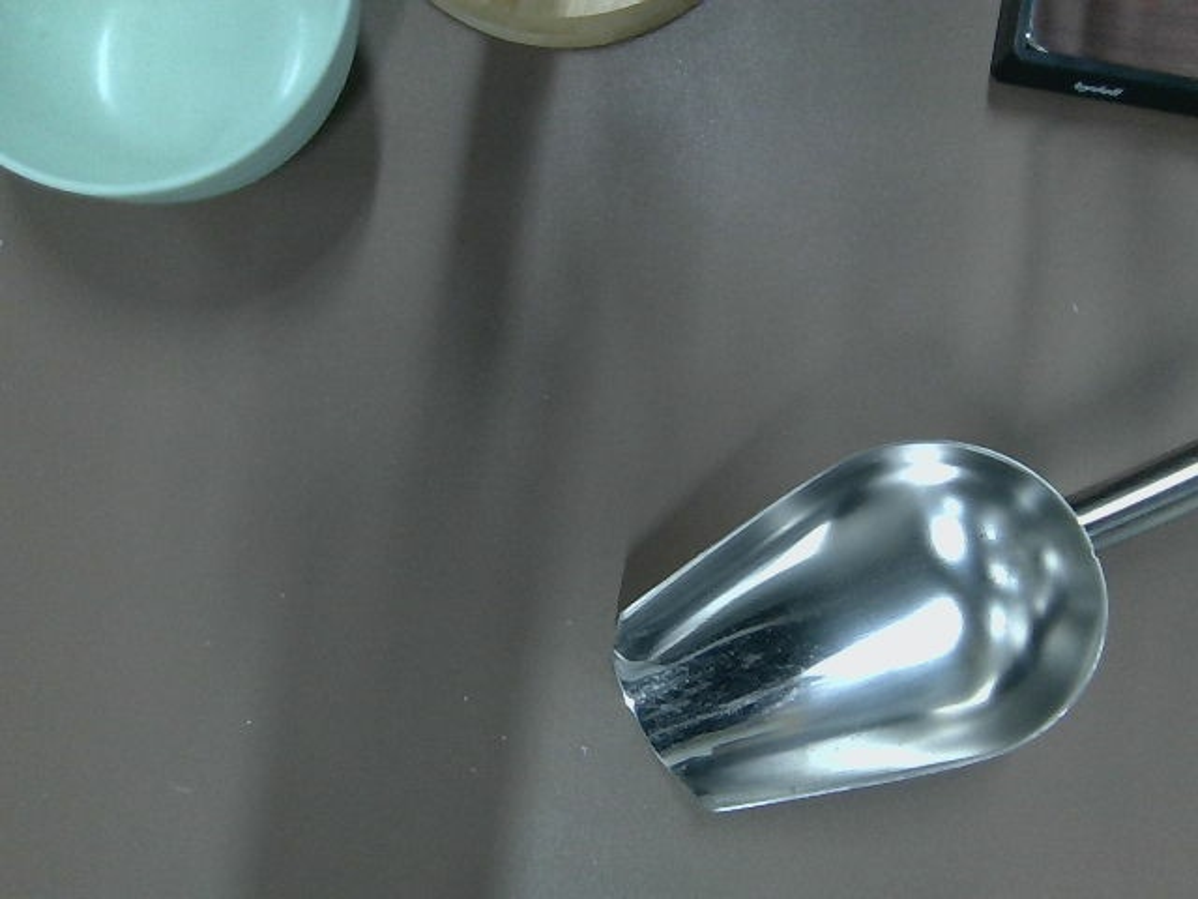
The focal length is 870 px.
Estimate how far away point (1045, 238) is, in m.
0.29
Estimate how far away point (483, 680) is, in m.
0.29
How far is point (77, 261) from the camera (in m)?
0.30
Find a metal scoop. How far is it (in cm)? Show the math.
Location: (901, 622)
Endpoints: (614, 664), (1100, 574)
Apparent span = √((1100 - 614)² + (664 - 574)²) = 494 px
Real span ≈ 14.8 cm
Depth = focal length · real span / apparent span = 870 · 14.8 / 494 = 26.1 cm
